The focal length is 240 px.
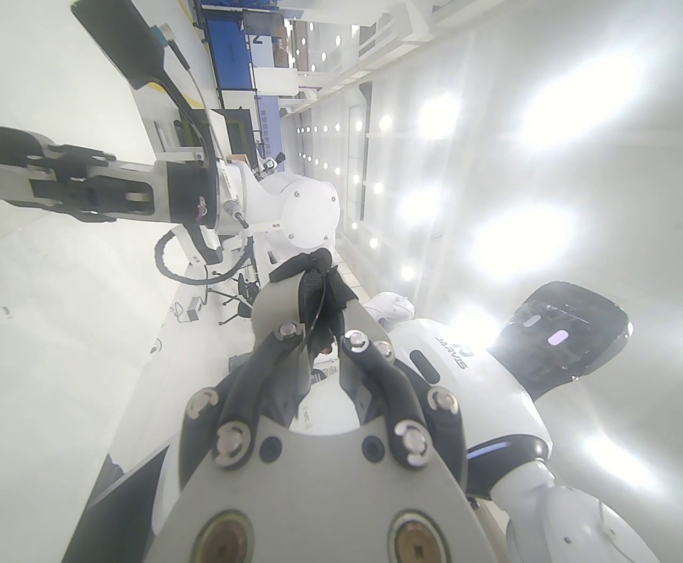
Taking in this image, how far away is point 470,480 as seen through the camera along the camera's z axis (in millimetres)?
364

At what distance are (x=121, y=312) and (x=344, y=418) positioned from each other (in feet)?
1.31

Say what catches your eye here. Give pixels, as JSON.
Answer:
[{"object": "thin black zip tie", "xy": [324, 294]}]

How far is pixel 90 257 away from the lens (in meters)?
0.33

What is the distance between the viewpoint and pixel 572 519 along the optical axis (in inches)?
11.10

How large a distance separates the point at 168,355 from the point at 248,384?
7.203ft

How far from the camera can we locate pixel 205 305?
2.79 metres

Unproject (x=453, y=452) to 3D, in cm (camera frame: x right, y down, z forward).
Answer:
(3.4, 4.6, 6.4)

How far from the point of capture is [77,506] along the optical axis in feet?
0.83

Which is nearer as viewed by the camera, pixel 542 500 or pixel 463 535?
pixel 463 535

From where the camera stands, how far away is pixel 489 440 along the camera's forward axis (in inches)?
13.71

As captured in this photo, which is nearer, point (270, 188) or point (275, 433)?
point (275, 433)

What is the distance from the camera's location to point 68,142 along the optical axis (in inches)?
12.91

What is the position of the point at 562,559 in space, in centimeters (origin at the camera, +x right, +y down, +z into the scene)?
(25.8, 31.0, 26.3)

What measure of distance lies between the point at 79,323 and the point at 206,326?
2691mm

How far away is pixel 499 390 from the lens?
0.39 meters

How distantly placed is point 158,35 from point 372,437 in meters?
0.25

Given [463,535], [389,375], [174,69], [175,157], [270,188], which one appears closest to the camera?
[463,535]
